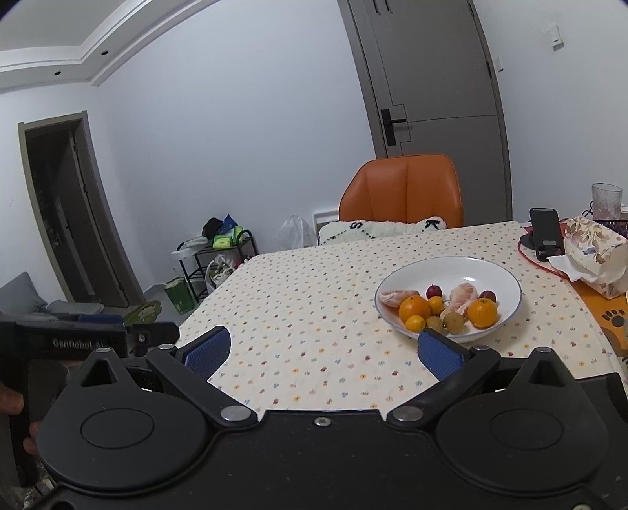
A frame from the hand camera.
which is deeper pixel (251,214) or the bowl at (506,280)
Of pixel (251,214) and the bowl at (506,280), the more distant from the viewpoint is pixel (251,214).

What's the depth of pixel (194,222) in this frame?
The photo places pixel (194,222) at a depth of 2.27 metres.

Tell me: pixel (461,258) or pixel (311,205), which is nearer the camera?
Measured from the camera, the closer of pixel (461,258) and pixel (311,205) is pixel (461,258).

distance from camera to pixel (400,26)?
The camera is separated from pixel (400,26) by 1.36 metres.

